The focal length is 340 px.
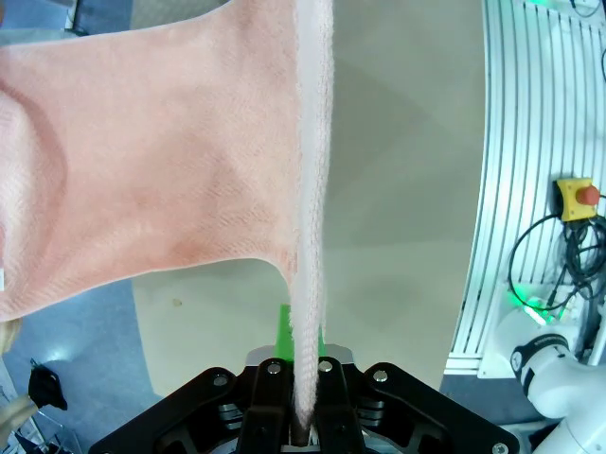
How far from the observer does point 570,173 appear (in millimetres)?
545

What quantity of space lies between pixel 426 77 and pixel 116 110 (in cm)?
46.1

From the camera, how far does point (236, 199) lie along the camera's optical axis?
488 mm

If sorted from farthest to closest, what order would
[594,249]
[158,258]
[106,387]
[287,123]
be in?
[106,387], [594,249], [158,258], [287,123]

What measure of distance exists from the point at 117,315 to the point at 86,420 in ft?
4.471

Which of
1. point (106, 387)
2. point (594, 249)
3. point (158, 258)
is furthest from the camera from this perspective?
point (106, 387)

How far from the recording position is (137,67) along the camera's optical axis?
1.439ft

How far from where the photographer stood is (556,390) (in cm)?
39.6

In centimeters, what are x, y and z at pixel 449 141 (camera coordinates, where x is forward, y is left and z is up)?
(45.5, -21.3, 13.3)

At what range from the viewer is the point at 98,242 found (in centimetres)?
46.6

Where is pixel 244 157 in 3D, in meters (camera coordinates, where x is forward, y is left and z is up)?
(0.470, 0.080, 0.106)

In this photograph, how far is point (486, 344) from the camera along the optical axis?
0.662 metres

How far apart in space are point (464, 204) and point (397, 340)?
24.8 centimetres

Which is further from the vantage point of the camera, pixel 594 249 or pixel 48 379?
pixel 48 379

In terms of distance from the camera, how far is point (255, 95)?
44.4 centimetres

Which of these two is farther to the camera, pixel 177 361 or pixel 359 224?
pixel 177 361

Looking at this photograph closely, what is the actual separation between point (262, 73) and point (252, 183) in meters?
0.157

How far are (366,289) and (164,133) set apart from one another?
39.2 cm

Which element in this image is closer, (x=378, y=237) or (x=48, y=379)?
(x=378, y=237)

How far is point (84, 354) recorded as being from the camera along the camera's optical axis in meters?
1.914

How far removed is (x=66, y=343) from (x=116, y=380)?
0.473m

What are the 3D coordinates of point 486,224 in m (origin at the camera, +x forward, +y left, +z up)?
(0.605, -0.360, 0.016)

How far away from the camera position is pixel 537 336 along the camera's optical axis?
1.700 feet
